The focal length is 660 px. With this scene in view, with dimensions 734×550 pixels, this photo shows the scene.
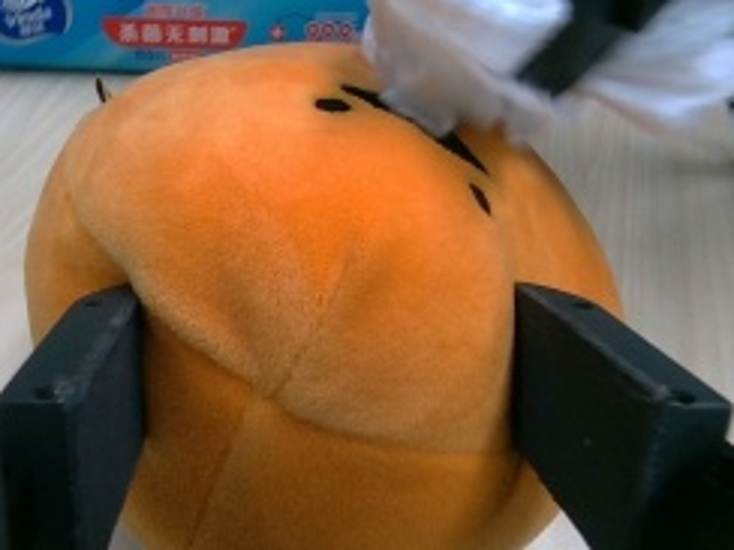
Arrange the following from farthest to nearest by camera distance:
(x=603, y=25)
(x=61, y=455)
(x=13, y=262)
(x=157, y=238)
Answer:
(x=13, y=262), (x=603, y=25), (x=157, y=238), (x=61, y=455)

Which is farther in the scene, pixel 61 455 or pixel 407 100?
pixel 407 100

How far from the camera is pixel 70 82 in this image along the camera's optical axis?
28.1 centimetres

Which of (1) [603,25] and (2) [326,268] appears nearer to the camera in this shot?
(2) [326,268]

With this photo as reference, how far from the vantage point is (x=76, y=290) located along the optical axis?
0.09 m

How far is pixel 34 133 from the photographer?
252mm

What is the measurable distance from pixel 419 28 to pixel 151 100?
43 millimetres

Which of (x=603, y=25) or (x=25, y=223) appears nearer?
(x=603, y=25)

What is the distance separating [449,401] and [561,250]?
0.124 feet

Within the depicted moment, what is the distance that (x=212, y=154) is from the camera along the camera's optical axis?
8.7 cm

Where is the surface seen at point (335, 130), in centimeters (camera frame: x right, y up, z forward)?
(-0.5, 2.0, 9.2)

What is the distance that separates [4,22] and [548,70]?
246 millimetres

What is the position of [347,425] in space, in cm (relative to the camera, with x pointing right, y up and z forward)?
(-0.3, -1.9, 8.3)

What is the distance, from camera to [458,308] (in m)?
0.09

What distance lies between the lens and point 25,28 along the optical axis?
26.1cm

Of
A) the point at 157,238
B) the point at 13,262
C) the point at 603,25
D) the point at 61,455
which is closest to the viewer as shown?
the point at 61,455

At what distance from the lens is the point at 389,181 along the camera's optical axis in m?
0.09

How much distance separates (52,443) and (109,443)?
0.038 feet

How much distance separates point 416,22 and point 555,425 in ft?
0.20

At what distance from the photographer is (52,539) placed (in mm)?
64

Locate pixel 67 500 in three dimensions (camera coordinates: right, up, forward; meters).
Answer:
(-0.031, -0.024, 0.064)

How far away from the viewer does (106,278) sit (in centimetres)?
9.2

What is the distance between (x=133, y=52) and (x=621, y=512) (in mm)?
269
